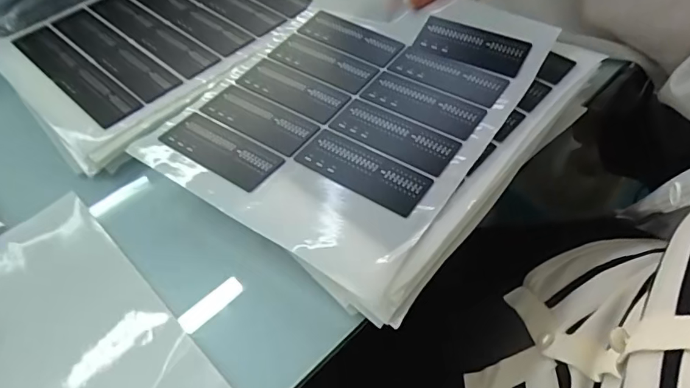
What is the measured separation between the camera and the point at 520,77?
1.186 feet

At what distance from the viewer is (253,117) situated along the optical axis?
372mm

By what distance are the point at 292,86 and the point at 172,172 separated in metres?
0.115

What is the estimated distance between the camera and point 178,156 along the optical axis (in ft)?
1.149

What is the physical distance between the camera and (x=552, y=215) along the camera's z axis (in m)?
0.942

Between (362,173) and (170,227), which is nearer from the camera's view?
(362,173)

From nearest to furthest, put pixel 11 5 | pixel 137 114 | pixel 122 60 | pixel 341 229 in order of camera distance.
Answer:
pixel 341 229 → pixel 137 114 → pixel 122 60 → pixel 11 5

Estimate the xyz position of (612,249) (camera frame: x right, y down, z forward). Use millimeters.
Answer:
(229, 48, 393)

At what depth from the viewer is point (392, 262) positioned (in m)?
0.281

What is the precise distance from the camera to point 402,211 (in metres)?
0.303

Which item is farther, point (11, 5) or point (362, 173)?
point (11, 5)

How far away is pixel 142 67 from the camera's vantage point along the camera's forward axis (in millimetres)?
446

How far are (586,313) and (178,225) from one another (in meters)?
0.300

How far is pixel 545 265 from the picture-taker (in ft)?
1.325

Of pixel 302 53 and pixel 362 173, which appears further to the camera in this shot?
pixel 302 53

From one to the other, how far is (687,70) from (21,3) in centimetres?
62.5

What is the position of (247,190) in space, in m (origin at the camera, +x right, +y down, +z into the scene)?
(-0.064, -0.003, 0.326)

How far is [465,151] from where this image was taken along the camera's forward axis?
327mm

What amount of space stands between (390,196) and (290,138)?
8.9 centimetres

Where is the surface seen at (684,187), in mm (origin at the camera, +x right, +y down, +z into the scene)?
(224, -4, 297)

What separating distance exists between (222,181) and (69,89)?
0.675ft

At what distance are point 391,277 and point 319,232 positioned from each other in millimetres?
54

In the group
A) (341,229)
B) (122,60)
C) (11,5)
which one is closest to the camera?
(341,229)
